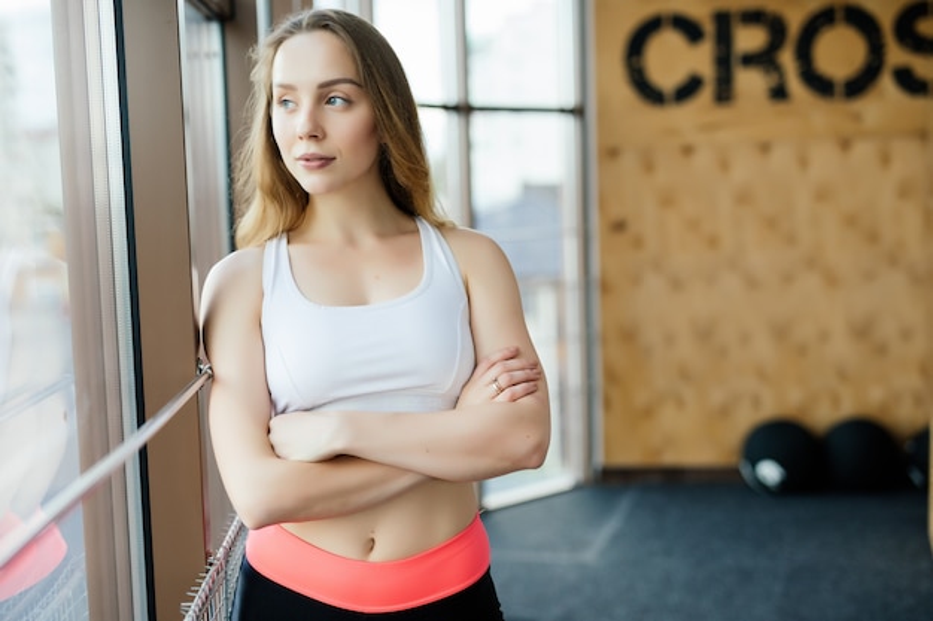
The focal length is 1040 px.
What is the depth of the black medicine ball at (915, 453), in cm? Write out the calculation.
Edge pixels: (921, 430), (920, 489)
Real size ~ 27.8 cm
Size in the image = sqrt((921 - 920)**2 + (489 - 430)**2) = 59 px
Distance from the camera = focal length * real size / size in the image = 1040 * 27.8 / 59 = 490.0 cm
